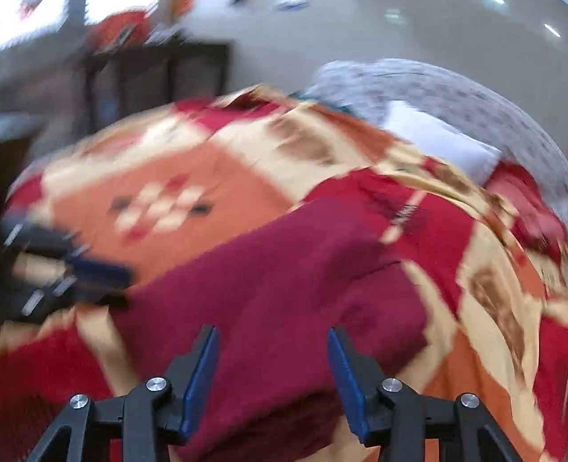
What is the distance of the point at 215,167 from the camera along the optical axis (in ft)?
1.475

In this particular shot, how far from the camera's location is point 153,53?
1285 mm

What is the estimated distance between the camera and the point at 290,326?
7.91 inches

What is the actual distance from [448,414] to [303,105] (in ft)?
2.413

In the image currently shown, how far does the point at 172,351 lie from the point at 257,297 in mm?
83

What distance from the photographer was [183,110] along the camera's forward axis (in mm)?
640

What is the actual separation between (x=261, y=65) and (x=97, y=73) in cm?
130.1

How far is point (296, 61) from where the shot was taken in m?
1.401

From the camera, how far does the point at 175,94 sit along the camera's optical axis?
2.194 m

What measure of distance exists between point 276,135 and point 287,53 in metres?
1.246

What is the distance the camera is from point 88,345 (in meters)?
0.187

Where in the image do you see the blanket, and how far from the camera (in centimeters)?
(500, 291), 34.9 centimeters

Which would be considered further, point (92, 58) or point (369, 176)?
point (92, 58)

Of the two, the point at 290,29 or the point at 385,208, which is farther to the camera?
the point at 290,29

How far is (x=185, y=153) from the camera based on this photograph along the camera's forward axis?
18.51 inches

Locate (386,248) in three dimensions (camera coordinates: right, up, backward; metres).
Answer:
(0.111, -0.017, -0.280)

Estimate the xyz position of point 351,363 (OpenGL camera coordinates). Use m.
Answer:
(0.024, -0.046, -0.087)

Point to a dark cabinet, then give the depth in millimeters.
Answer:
(153,81), 2057 millimeters

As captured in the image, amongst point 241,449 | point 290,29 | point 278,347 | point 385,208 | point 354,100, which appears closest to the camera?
point 241,449
